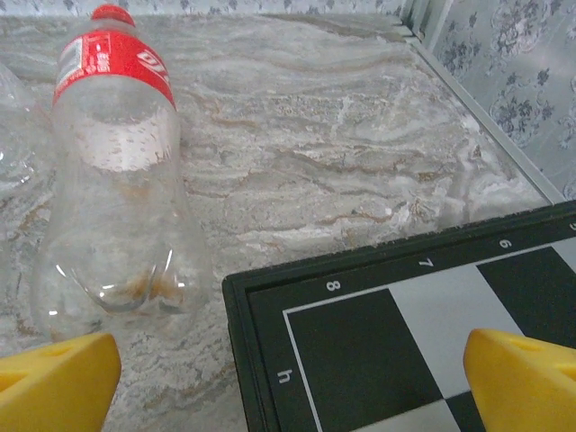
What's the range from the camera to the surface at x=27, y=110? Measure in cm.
24.1 centimeters
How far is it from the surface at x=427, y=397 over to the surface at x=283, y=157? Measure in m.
0.163 meters
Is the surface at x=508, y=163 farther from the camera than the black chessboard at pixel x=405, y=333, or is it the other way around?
the surface at x=508, y=163
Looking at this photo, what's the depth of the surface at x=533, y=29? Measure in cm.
31.1 centimeters
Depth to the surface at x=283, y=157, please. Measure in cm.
23.2 centimeters
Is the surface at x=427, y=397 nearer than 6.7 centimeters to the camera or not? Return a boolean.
false
